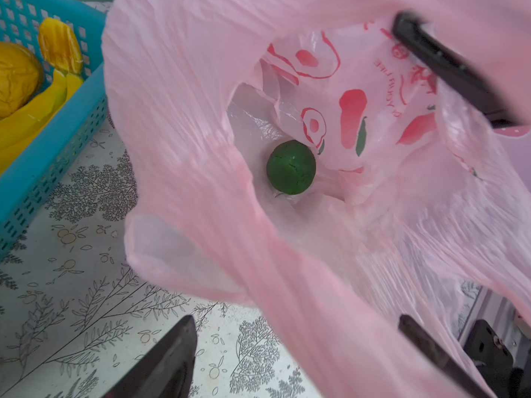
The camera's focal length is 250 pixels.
Which way, right or left, should you tell someone standing behind the camera and facing the same way to turn so the blue basket at (3,3) is straight ahead?
Answer: left
Say the blue basket at (3,3) is blown rightward. Does it drift toward the middle or the edge of the image?
Answer: the middle
